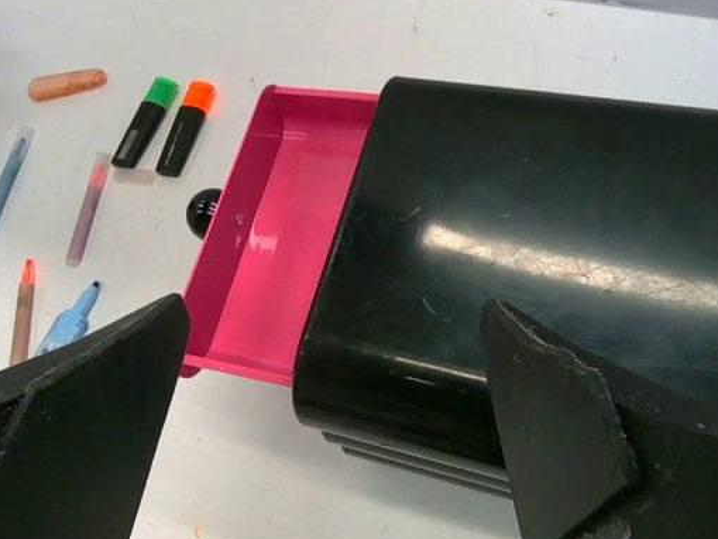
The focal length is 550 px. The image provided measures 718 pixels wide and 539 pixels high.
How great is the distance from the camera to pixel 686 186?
0.786 ft

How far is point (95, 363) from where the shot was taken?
3.92 inches

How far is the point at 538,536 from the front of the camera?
109mm

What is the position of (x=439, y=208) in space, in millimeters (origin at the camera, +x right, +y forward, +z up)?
(37, 254, 28)

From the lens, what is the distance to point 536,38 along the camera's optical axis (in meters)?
0.53

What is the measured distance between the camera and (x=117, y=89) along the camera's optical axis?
581 mm

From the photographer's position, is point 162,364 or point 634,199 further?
point 634,199

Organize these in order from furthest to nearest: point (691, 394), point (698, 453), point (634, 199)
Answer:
point (634, 199) > point (691, 394) > point (698, 453)

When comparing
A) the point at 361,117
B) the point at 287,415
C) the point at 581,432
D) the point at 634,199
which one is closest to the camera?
the point at 581,432

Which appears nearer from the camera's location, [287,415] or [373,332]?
[373,332]

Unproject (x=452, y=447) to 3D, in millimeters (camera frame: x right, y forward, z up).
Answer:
(39, 233, -74)

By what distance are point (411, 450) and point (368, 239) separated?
95 millimetres

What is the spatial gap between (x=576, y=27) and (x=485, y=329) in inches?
19.02

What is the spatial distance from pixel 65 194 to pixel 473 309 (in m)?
0.46

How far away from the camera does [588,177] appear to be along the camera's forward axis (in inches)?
9.80

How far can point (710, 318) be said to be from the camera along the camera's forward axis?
21.5cm

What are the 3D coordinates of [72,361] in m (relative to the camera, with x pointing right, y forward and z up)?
(-0.051, 0.097, -0.016)

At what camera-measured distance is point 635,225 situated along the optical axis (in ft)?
0.77

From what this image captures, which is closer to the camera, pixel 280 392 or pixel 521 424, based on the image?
pixel 521 424

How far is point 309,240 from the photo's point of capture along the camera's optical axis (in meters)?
0.31

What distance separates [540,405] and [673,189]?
0.18 metres

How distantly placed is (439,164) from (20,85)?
0.56 m

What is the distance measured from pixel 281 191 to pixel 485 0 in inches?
14.46
